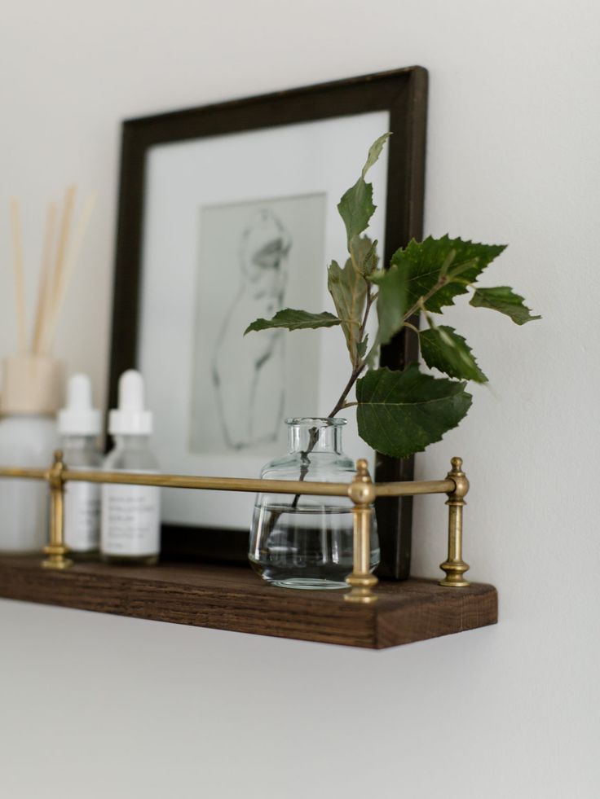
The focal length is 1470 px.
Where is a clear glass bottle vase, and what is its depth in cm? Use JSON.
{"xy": [306, 517], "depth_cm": 70.1}
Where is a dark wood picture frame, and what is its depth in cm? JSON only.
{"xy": [398, 234], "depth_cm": 75.4}
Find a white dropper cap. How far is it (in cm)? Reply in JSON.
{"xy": [130, 408], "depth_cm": 80.0}
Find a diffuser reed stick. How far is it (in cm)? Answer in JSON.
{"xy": [48, 269], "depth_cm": 90.0}
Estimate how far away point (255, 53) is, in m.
0.830
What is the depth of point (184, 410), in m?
0.828
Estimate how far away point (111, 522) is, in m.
0.794
